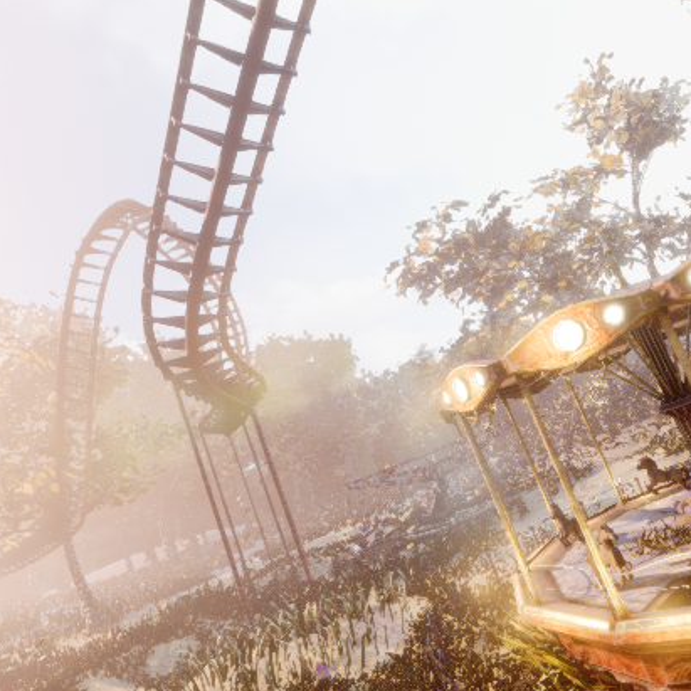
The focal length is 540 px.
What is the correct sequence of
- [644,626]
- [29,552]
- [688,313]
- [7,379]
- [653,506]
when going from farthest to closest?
[29,552] → [7,379] → [653,506] → [688,313] → [644,626]

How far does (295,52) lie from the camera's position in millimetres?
12349

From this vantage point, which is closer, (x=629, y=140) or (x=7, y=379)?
(x=7, y=379)

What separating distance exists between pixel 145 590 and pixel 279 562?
2005 cm

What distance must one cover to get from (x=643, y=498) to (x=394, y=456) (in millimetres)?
60462

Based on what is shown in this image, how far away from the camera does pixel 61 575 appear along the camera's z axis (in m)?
75.7

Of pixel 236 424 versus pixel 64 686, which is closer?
pixel 64 686

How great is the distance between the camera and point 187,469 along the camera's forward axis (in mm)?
75843

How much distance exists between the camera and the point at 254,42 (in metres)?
11.1

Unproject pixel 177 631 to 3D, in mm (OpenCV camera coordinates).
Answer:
(-7032, 12206, 23146)

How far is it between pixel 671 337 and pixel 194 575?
179 feet

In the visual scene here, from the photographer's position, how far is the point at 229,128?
40.3 feet

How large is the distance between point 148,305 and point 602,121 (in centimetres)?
5804

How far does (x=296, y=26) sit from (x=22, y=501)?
29.4 metres

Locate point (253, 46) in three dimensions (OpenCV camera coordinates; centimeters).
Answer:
(-175, -586, 1113)

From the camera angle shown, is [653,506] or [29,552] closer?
[653,506]

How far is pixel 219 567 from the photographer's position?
57329 mm

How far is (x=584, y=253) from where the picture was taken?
172ft

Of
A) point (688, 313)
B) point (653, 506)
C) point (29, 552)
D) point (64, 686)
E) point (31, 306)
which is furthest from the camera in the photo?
point (31, 306)

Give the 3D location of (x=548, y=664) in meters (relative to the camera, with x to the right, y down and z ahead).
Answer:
(3.34, 5.24, 8.27)

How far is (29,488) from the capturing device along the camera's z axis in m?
42.2

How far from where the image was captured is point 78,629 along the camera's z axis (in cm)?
3549

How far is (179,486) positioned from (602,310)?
78.9 meters
